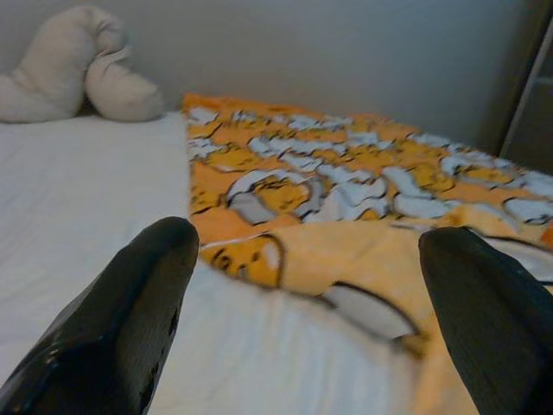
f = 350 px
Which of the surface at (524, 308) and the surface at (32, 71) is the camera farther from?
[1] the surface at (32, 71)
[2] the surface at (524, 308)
1
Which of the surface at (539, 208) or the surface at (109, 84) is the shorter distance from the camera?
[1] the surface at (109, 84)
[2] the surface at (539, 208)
2
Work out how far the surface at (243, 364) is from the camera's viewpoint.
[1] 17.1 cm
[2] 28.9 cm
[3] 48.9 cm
2
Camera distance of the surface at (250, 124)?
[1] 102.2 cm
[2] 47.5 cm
1
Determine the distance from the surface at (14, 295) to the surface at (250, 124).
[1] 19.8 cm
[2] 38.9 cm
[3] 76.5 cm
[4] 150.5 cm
3
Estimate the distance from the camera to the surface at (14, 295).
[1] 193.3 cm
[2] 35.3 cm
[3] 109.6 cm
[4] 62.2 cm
2
